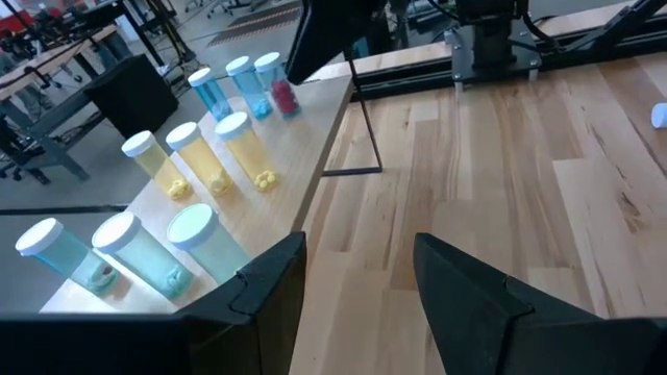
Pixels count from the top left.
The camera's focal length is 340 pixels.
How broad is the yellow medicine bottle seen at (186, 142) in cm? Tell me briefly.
Around 2.2 cm across.

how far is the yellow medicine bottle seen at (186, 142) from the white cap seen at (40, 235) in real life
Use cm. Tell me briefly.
Looks like 10.9 cm.

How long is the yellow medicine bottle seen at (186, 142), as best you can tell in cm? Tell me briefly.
6.4 cm.

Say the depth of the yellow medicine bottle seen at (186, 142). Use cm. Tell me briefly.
Estimated at 25.5 cm.

